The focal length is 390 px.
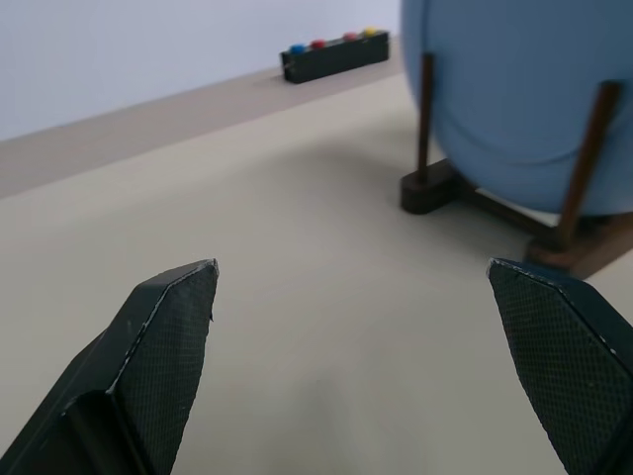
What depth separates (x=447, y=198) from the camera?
26.4 cm

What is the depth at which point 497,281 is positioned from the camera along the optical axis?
99 mm

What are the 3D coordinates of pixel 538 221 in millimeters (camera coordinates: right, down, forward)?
(126, -10, 219)

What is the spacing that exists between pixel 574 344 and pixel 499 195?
0.176m

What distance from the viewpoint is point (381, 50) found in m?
0.606

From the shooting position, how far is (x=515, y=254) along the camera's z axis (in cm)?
21.7

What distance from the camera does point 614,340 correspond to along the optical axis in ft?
0.203

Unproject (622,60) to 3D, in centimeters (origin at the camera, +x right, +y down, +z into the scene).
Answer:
(11.7, -6.7, 14.5)

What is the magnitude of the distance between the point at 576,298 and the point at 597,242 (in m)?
0.159

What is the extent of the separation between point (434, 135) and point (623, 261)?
0.414ft

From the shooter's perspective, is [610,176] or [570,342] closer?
[570,342]

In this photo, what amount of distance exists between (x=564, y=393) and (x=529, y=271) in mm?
26

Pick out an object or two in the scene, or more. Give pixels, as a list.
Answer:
- blue plate [524,100]

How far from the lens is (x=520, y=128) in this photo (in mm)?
191

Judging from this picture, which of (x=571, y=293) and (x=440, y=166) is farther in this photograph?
(x=440, y=166)

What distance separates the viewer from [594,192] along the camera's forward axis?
0.177 m

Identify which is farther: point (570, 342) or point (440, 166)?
point (440, 166)

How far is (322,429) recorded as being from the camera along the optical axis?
127 millimetres
